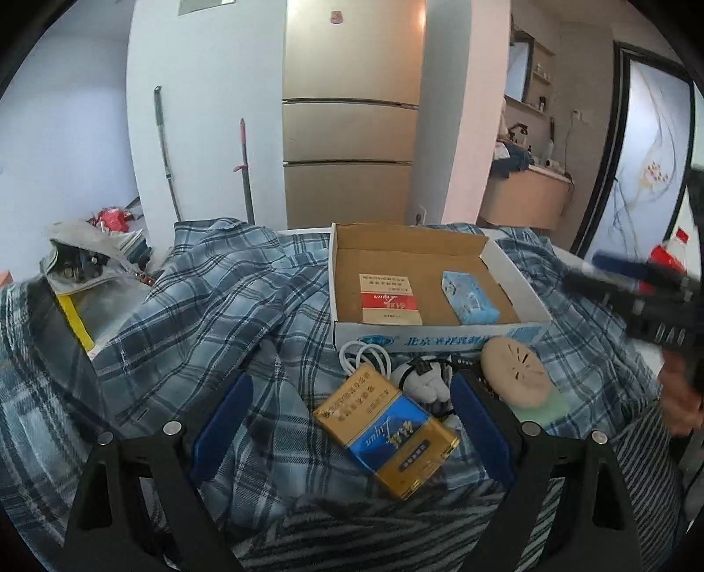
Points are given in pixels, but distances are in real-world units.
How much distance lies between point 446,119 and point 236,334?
4.459 feet

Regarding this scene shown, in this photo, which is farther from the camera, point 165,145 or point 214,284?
point 165,145

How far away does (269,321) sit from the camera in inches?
9.31

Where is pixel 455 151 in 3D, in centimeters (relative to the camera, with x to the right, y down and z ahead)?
(48.8, -68.2, 107.3)

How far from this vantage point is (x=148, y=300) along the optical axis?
0.204 metres

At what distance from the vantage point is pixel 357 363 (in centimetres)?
21.7

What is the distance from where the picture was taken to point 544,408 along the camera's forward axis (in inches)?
7.24

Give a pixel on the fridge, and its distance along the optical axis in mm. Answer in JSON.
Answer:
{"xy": [350, 79], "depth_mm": 735}

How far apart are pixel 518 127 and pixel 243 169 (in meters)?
1.652

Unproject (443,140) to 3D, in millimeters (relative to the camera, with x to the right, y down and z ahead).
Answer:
(460, -787, 1140)

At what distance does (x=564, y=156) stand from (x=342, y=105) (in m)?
1.713

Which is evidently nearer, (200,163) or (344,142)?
(344,142)

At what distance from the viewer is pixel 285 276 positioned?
320mm

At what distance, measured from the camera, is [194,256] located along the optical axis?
0.283 m

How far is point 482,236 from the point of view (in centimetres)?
37.0

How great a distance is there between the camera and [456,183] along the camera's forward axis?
1.180 meters

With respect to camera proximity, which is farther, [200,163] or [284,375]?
[200,163]

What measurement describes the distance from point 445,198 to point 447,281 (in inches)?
43.38
